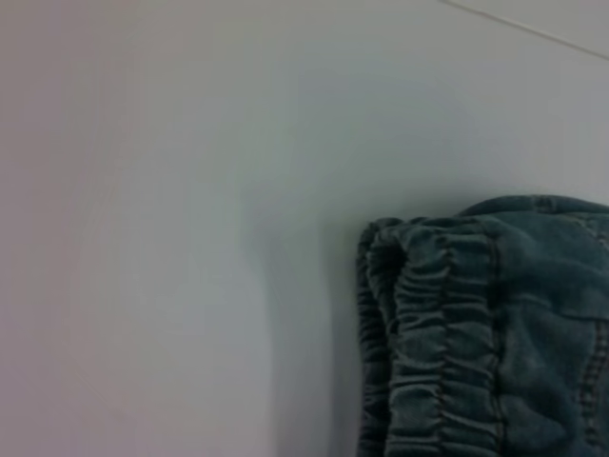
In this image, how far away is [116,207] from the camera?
0.734 ft

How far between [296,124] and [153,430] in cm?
15.1

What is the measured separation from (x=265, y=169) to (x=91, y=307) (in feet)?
0.31

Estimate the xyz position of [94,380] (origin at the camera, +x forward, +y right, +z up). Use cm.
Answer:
(19.6, -6.8, -5.0)

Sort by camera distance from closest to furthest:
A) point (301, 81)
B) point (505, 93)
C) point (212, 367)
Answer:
point (212, 367), point (301, 81), point (505, 93)

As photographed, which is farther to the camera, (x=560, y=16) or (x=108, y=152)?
(x=560, y=16)

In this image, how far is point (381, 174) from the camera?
285 mm

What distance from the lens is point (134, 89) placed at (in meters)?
0.25

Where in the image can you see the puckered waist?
[433,362]

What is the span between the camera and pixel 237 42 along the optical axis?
0.28 m

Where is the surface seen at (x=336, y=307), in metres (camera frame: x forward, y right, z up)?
(0.244, 0.016, -0.032)

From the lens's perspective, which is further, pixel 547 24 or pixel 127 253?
pixel 547 24

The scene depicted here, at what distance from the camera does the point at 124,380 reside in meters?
0.20

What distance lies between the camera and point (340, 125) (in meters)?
0.29

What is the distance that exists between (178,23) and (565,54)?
270 mm

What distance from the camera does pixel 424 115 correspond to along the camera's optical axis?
31.5 cm

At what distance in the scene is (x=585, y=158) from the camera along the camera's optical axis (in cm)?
35.7

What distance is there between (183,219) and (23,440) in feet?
0.31
